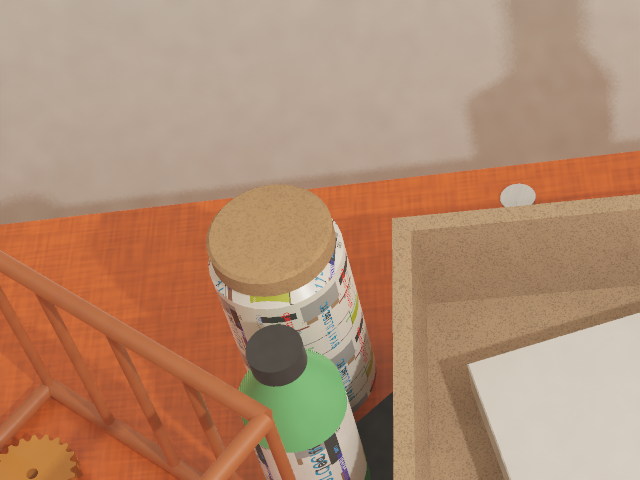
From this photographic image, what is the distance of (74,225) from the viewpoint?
1038mm

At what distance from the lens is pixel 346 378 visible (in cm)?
86.8

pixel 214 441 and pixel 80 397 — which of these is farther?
pixel 80 397

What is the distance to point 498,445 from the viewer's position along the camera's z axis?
83.1cm

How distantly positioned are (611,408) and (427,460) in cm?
10.7

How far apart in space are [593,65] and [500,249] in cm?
43.4

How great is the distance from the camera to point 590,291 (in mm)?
921

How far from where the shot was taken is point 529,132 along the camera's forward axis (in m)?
1.34

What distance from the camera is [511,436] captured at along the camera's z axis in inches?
32.79

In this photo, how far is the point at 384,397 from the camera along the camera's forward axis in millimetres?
903

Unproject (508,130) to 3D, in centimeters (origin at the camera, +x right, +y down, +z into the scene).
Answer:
(16.8, -9.7, 134.3)

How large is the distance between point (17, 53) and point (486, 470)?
61.7 centimetres

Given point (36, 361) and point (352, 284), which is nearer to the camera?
point (352, 284)

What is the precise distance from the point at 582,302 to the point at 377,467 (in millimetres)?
163

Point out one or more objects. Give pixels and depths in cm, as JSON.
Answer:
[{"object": "jar", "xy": [291, 278], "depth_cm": 79.0}, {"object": "bottle", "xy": [303, 408], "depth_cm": 77.9}]

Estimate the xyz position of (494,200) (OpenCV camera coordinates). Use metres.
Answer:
(0.114, -0.026, 0.984)

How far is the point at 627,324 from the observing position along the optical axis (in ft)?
2.84

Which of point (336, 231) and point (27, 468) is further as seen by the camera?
point (27, 468)
